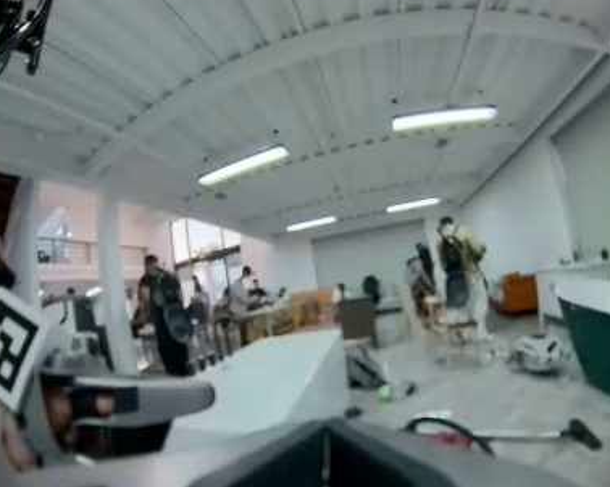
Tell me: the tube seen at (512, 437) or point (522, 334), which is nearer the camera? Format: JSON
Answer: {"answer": "tube seen at (512, 437)"}
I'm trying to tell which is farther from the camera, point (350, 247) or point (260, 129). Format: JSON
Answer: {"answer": "point (350, 247)"}
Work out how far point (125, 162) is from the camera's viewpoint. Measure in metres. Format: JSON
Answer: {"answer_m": 2.92}
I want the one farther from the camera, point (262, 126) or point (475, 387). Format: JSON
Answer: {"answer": "point (262, 126)"}
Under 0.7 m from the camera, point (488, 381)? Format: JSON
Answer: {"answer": false}
